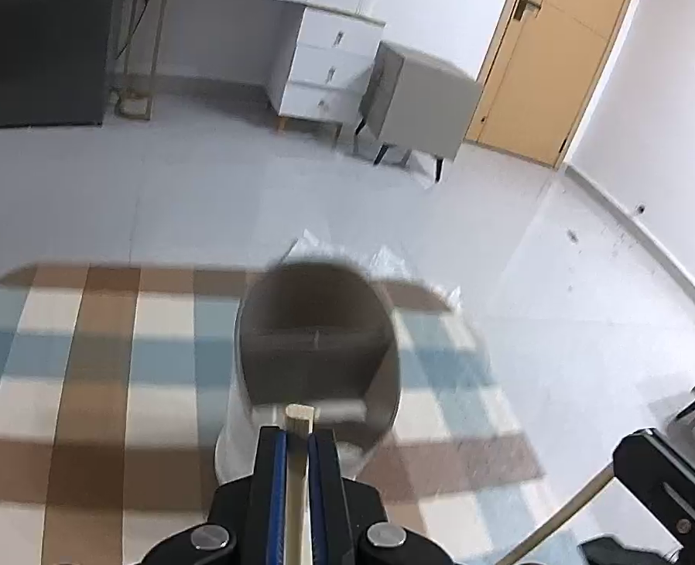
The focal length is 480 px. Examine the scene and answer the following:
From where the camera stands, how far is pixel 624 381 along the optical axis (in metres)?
1.320

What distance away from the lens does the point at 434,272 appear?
56.20 inches

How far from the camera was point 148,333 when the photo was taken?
0.453 m

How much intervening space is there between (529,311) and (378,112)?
100.3 centimetres

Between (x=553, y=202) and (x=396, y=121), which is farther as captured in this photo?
(x=553, y=202)

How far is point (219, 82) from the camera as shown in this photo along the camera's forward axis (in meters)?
2.127

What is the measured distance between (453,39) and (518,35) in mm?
449

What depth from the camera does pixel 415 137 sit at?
189.9 centimetres

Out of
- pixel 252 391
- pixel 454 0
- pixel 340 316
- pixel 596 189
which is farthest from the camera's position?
pixel 596 189

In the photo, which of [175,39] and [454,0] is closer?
[175,39]

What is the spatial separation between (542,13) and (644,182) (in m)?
1.177

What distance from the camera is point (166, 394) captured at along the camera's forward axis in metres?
0.404

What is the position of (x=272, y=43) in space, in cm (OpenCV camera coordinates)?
(-33.0, -116.8, 209.9)

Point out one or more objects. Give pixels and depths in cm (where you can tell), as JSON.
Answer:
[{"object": "checked cloth", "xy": [110, 419], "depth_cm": 36.3}, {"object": "pale wooden chopstick", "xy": [296, 520]}, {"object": "grey utensil holder", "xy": [317, 342], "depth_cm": 30.7}]

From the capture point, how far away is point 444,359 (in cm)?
56.4

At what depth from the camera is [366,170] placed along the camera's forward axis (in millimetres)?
1904

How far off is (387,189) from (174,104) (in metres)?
1.018

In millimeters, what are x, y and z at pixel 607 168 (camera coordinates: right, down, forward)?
(1748, -788, 2796)
